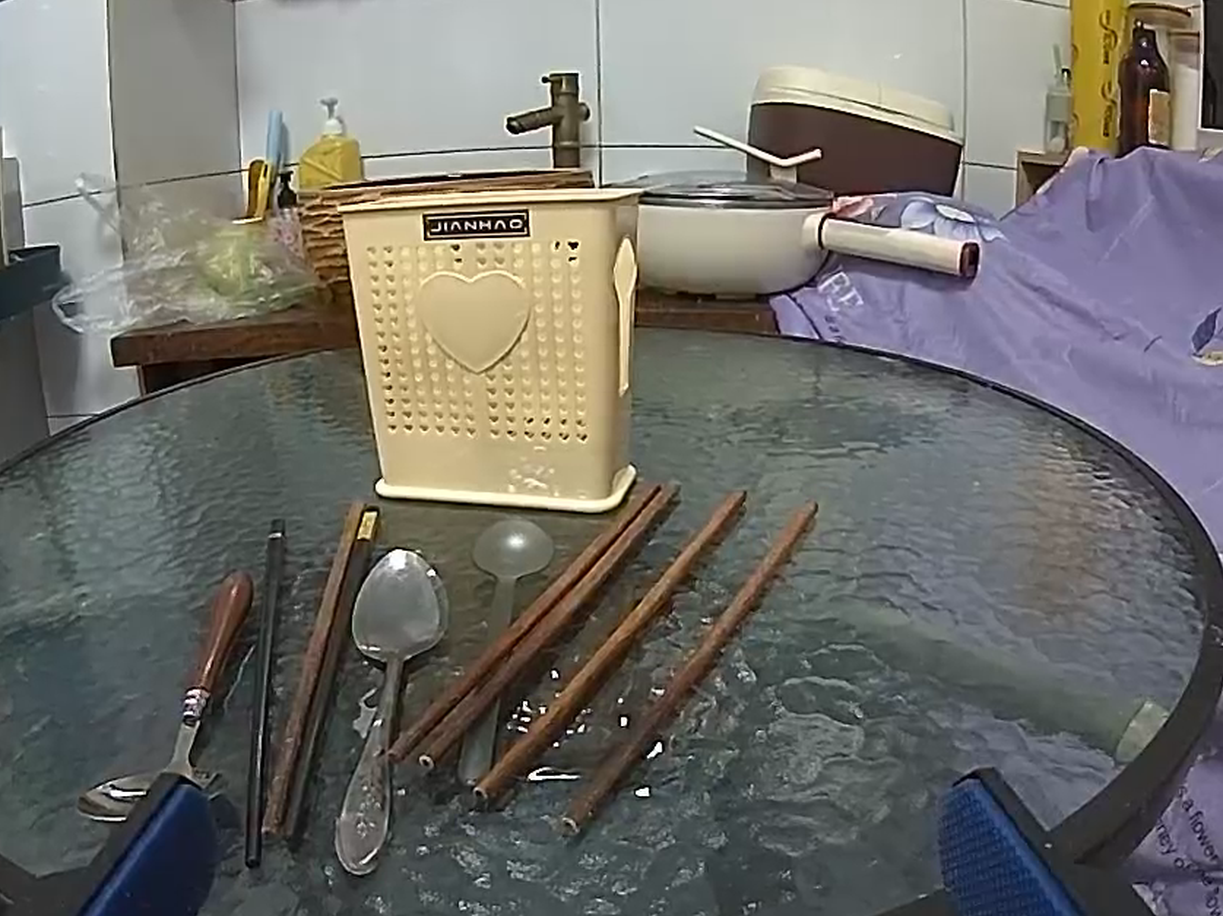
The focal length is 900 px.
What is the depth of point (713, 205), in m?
0.923
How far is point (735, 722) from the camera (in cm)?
28.8
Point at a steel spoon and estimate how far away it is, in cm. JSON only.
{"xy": [405, 607], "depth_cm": 33.2}
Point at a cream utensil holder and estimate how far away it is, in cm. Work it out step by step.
Position in the image: (494, 303)
Opposite edges: (362, 347), (631, 351)
Span in the image = sqrt((631 - 362)**2 + (351 - 347)**2) = 269 px
True span ~ 13.5 cm
Depth = focal length * true span / span in the image = 900 * 13.5 / 269 = 45.2 cm
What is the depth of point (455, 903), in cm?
21.6
